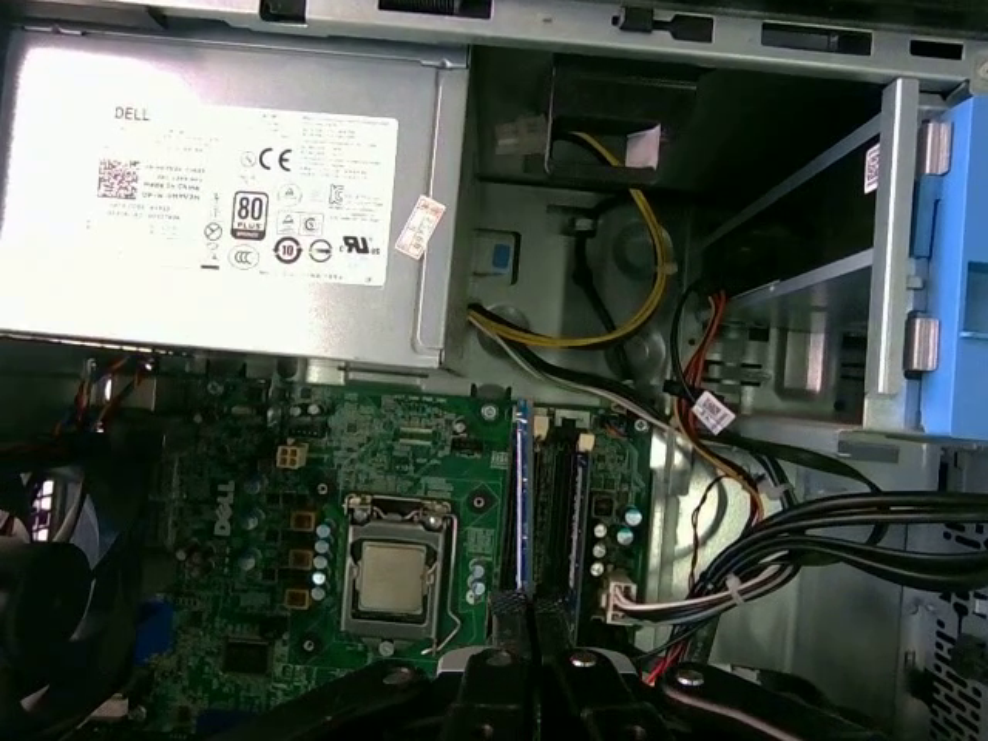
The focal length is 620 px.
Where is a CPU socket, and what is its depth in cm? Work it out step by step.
Position in the image: (395, 536)
Endpoints: (388, 638), (399, 501)
Span in pixels = sqrt((399 - 388)**2 + (638 - 501)**2) = 137 px
Physical span ~ 6.4 cm
Depth = focal length * physical span / span in pixels = 620 * 6.4 / 137 = 29.0 cm
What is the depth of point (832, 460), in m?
0.216
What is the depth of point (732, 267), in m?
0.260
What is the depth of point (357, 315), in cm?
15.2
